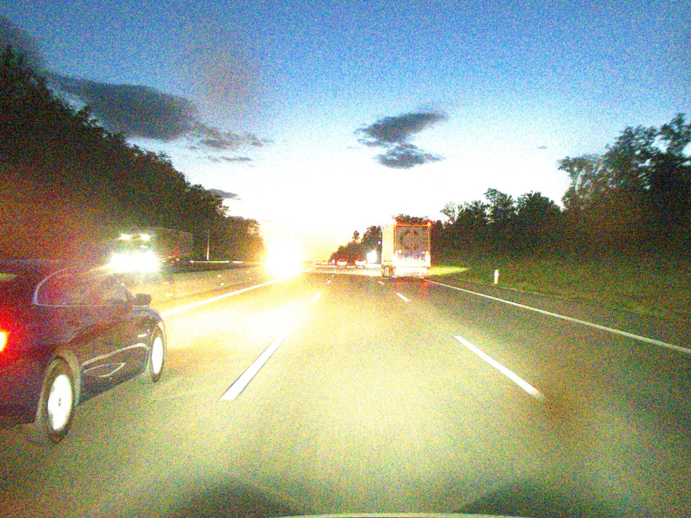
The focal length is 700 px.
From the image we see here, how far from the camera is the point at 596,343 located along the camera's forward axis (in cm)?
1310

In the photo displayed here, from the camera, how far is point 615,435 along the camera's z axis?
20.3ft

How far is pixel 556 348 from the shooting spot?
40.9ft

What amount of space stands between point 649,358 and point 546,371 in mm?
2377

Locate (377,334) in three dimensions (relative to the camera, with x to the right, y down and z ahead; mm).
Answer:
(654, 1490, 14385)

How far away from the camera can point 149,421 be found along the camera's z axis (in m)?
6.70

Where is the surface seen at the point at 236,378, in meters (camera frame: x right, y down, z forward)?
(-1.41, 1.47, 9.08)

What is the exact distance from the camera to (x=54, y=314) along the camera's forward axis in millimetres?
5645

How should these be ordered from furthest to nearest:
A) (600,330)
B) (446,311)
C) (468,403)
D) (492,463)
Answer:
(446,311)
(600,330)
(468,403)
(492,463)

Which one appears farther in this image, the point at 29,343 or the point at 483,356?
the point at 483,356

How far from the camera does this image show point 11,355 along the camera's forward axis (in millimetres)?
4853

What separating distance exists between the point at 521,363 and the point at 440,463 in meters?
5.53

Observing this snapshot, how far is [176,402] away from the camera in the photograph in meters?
7.46

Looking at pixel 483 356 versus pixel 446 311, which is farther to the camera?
pixel 446 311

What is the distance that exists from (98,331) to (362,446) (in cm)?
275

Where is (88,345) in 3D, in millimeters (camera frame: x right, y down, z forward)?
(-2243, 723, 6194)

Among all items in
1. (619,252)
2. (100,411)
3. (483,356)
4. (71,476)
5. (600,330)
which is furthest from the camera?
(619,252)

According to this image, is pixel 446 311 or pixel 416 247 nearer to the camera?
pixel 446 311

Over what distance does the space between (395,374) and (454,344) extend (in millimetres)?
3715

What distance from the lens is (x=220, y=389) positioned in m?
8.40

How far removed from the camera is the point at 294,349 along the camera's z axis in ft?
39.2

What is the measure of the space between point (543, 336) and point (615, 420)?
7548mm

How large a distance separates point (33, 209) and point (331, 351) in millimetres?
66267
